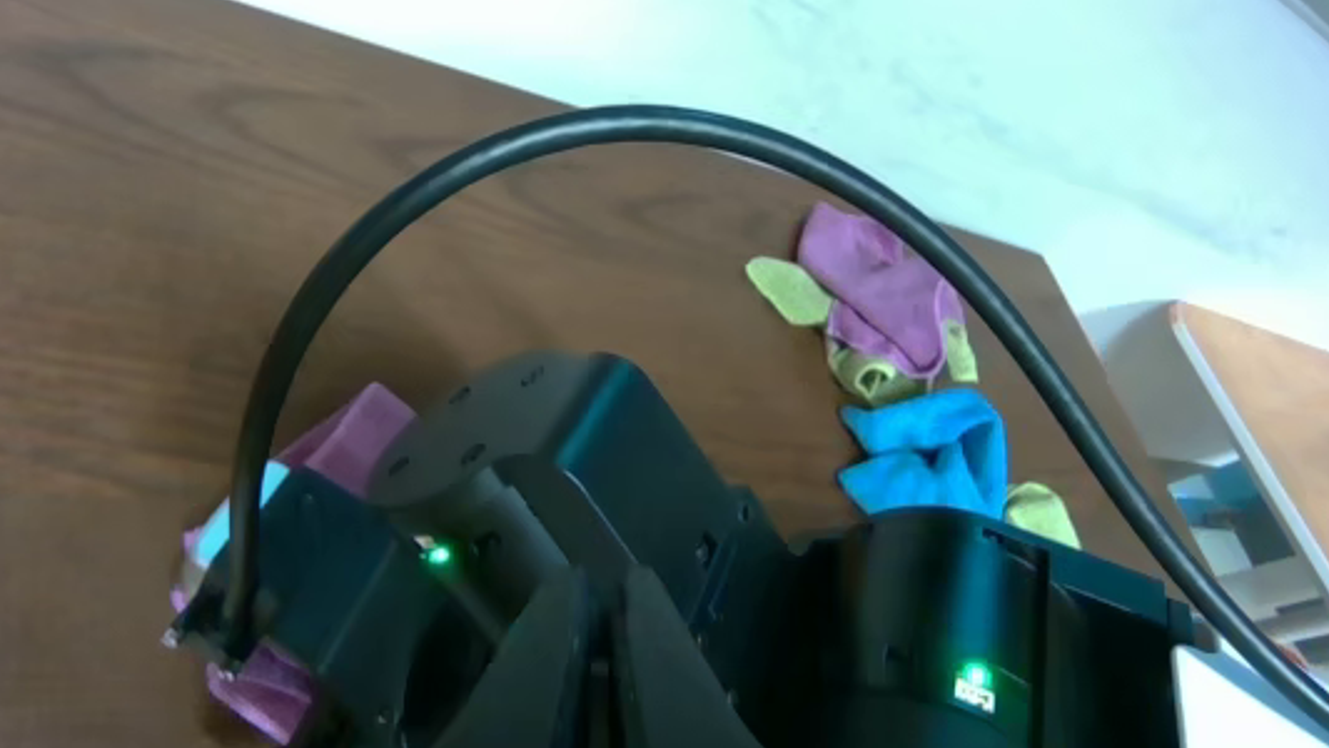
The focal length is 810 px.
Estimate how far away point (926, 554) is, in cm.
17.6
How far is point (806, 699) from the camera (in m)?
0.17
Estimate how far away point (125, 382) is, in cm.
39.0
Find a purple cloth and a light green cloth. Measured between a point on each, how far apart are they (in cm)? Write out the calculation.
Purple cloth: pixel (896, 302), depth ~ 64.6 cm
Light green cloth: pixel (1041, 499), depth ~ 66.6 cm
Difference across the image ~ 20.8 cm
Depth difference = 66.6 - 64.6 = 2.0 cm
Total distance = sqrt(difference across the image**2 + depth difference**2) = sqrt(20.8**2 + 2.0**2) = 20.9 cm
